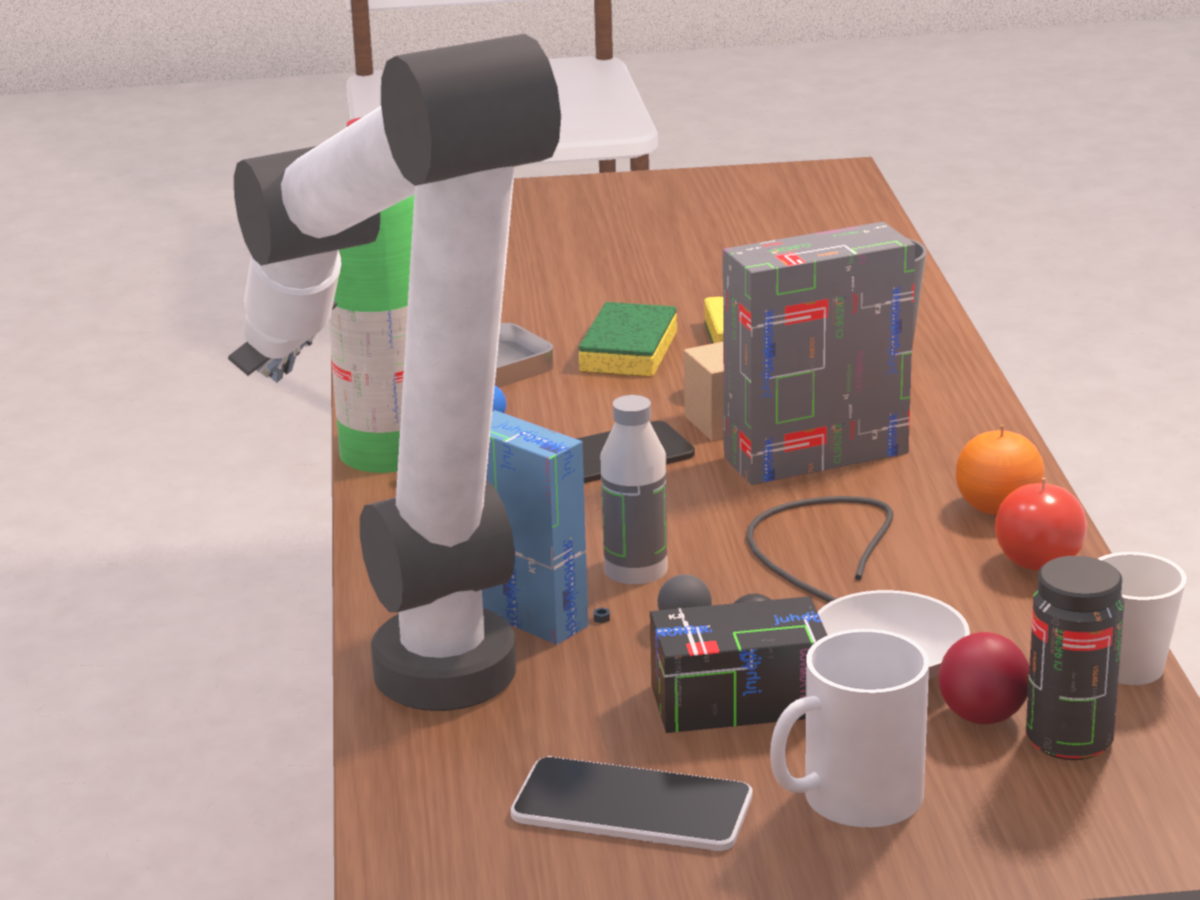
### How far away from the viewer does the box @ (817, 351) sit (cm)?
210 centimetres

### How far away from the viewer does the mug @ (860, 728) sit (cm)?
163 centimetres

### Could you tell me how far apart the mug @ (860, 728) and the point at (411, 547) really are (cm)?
35 centimetres

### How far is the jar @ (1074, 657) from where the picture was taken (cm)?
169 centimetres

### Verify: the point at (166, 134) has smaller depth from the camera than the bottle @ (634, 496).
no

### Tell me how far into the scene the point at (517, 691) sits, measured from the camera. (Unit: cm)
184 centimetres

